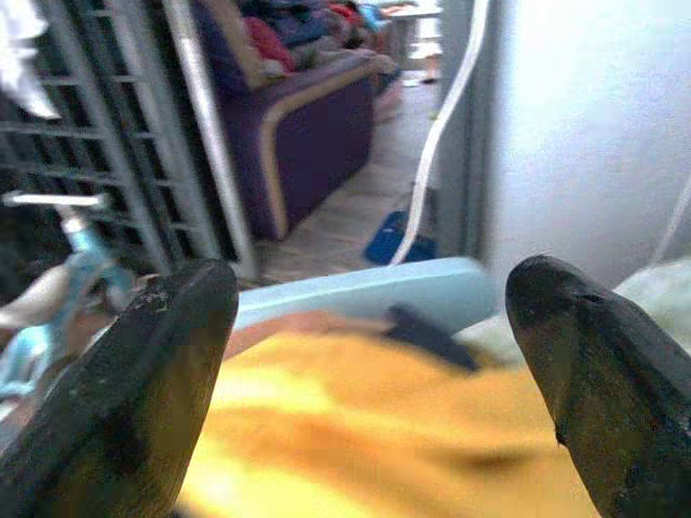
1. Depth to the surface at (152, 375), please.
~0.061 m
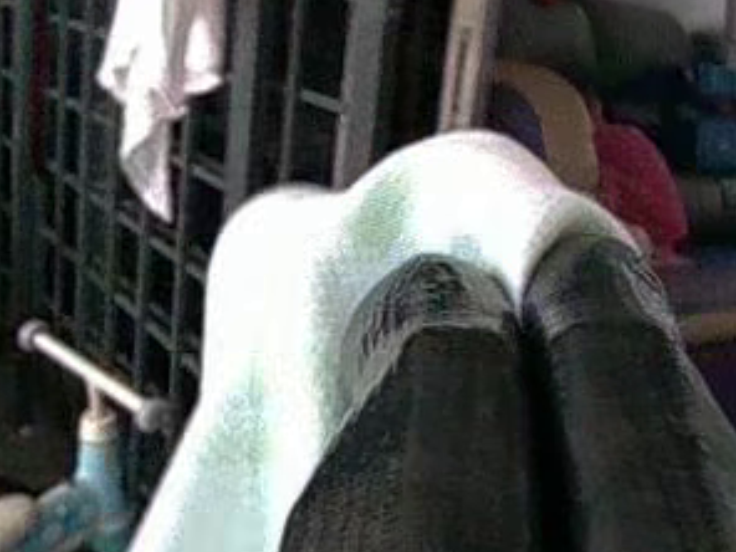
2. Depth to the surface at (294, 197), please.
~0.109 m
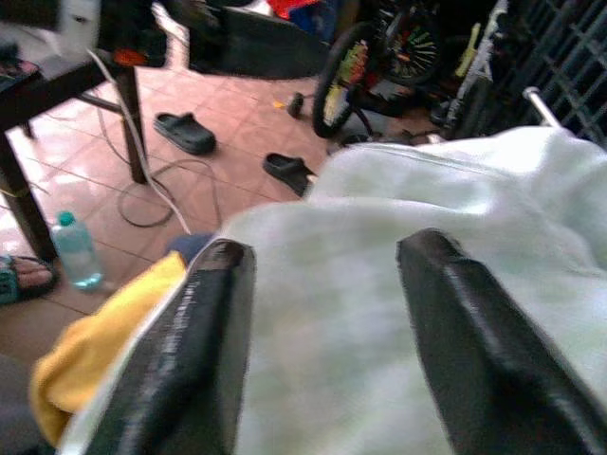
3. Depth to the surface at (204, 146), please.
~1.140 m
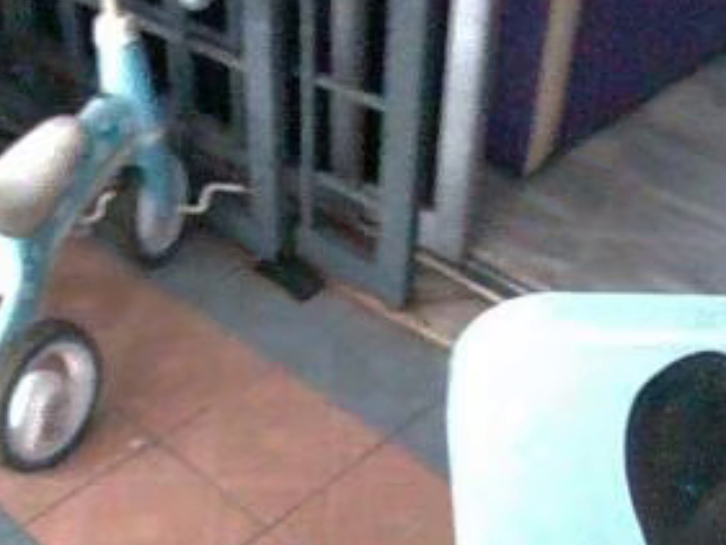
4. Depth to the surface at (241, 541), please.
~1.057 m
